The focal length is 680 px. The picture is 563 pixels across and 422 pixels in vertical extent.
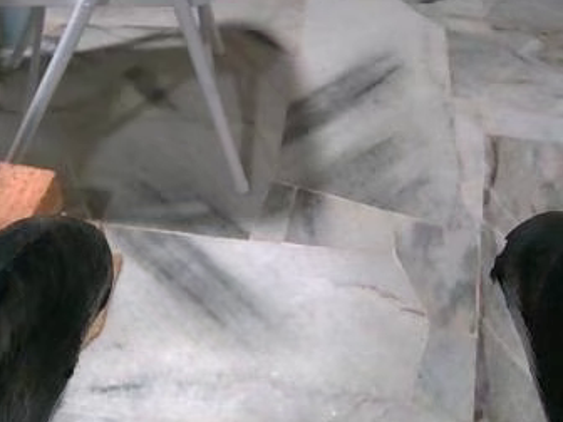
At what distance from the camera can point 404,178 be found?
114.0cm

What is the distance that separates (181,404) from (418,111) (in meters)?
0.696

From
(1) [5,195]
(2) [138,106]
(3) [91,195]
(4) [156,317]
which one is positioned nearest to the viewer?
(1) [5,195]

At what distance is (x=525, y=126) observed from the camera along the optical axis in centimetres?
124.7

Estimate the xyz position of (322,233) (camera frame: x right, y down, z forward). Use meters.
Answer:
(0.062, 0.035, 1.051)

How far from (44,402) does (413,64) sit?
133.3 cm

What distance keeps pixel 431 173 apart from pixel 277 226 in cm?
29.0

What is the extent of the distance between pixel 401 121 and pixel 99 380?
2.278ft

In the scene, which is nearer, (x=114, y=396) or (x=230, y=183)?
(x=114, y=396)

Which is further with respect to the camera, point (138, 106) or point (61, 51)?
point (138, 106)

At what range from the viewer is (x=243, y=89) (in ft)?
4.153

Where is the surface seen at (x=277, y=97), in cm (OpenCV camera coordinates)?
(-0.9, -20.9, 125.6)

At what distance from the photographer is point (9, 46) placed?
1.309m

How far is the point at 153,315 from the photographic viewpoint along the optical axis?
93.6 centimetres

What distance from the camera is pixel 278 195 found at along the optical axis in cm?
109.6

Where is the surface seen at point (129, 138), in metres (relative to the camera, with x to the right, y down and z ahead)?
(-0.264, -0.126, 1.164)

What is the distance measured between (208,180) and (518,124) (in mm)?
576

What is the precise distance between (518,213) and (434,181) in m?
0.140

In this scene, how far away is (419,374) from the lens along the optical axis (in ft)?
2.989

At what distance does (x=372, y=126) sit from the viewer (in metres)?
1.220

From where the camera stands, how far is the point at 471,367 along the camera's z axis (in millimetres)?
922

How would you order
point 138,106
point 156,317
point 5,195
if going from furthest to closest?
point 138,106, point 156,317, point 5,195

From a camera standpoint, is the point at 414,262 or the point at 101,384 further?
the point at 414,262
